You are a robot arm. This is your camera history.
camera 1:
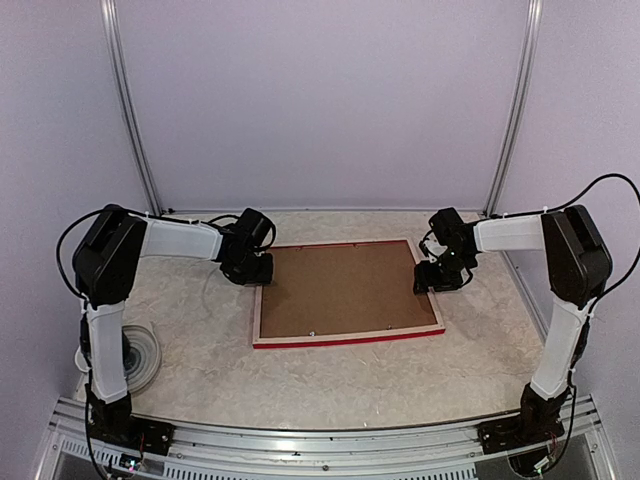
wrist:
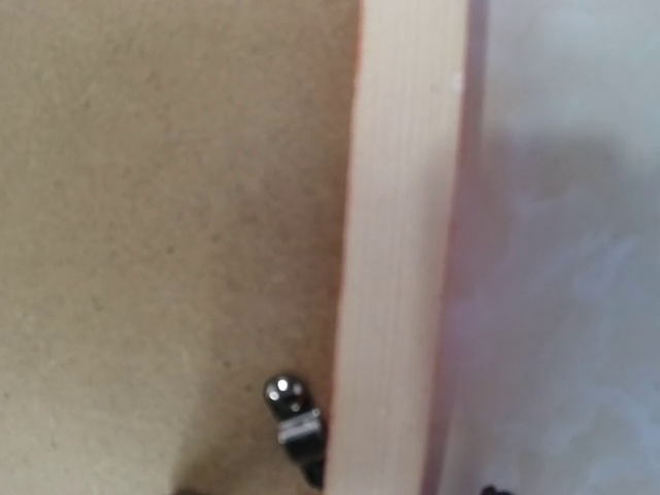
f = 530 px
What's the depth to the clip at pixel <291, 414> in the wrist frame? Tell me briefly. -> Approximately 8.7 cm.
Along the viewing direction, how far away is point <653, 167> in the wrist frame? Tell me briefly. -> Approximately 8.5 cm.
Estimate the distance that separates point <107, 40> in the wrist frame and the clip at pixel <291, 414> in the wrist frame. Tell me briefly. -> ~7.3 cm
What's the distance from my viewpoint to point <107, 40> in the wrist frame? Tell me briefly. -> Looks like 8.6 cm.
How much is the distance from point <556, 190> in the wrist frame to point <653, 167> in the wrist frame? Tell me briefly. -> Looks like 1.9 cm.
